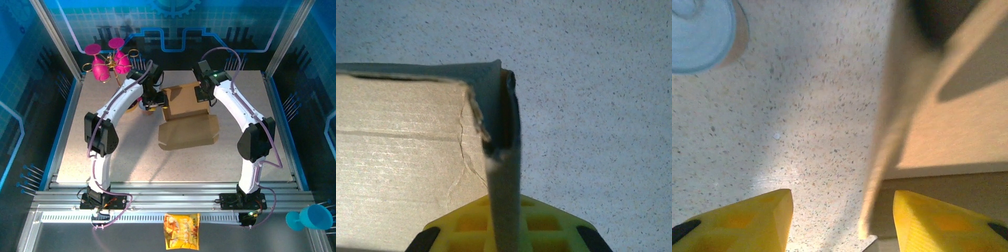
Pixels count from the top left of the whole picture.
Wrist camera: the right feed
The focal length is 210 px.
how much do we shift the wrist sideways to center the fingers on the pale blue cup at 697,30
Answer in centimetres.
Roughly 9.6 cm left.
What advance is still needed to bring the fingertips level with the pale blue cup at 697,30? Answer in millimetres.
Close to 77 mm.
